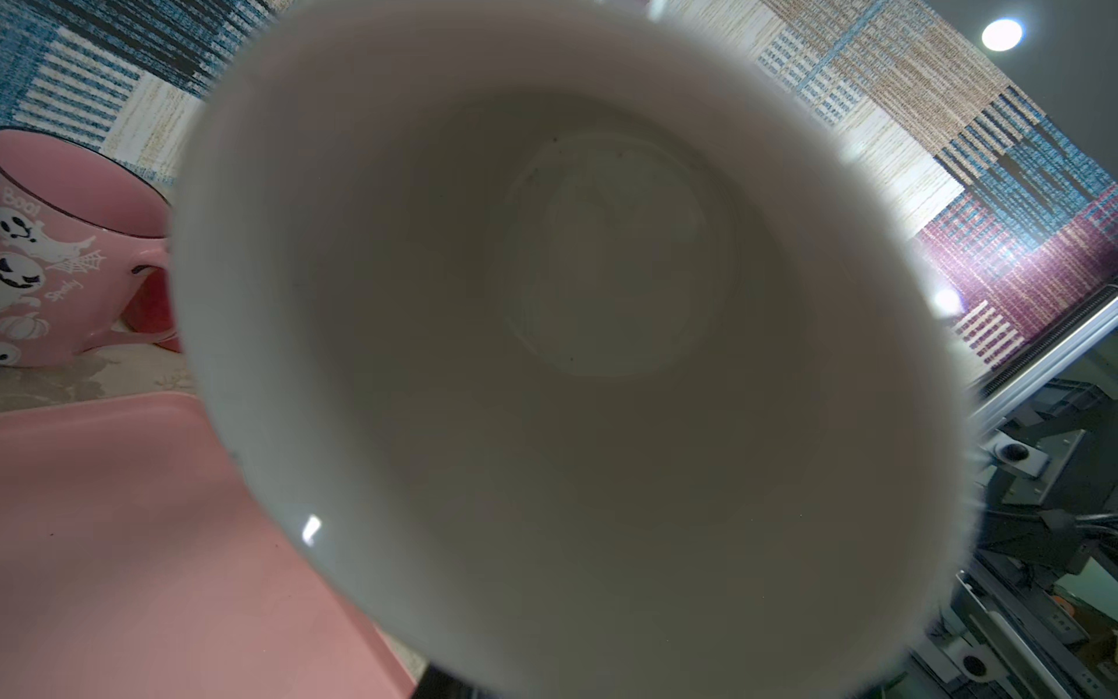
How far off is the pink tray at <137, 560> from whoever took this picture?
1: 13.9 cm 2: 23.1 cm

2

